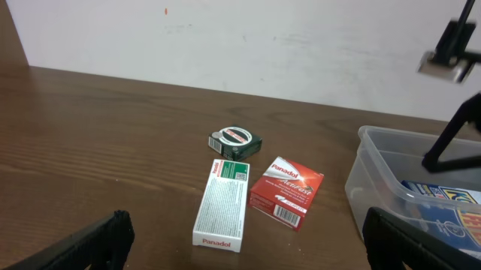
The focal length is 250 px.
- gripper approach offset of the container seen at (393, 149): 21.7 centimeters
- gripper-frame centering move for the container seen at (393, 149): Right by 20.5 centimeters, then down by 8.9 centimeters
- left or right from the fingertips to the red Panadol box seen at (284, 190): Right
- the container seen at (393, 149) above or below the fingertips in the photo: Above
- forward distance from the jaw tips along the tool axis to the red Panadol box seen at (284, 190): 17.0 centimeters
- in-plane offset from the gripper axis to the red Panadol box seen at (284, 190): Right by 5.2 centimeters, then down by 12.0 centimeters
